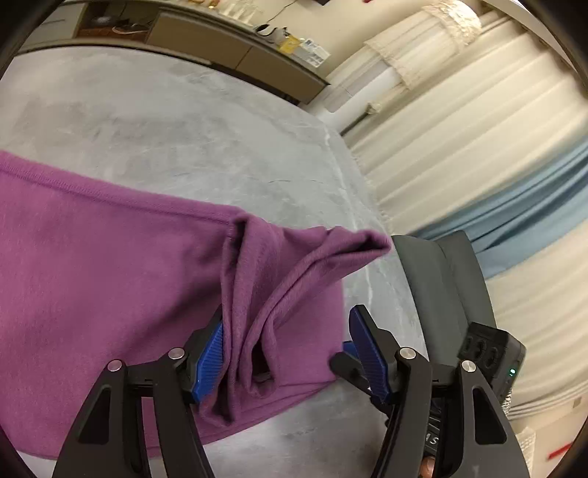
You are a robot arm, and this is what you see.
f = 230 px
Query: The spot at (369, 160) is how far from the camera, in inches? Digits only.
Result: 57.9
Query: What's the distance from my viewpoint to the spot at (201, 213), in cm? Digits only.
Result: 15.5
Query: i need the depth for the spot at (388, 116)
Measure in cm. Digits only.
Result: 127.6
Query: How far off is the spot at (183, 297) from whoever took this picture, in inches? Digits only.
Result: 5.0
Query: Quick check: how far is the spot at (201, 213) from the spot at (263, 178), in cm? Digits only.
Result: 10.3
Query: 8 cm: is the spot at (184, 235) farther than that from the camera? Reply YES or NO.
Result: YES.
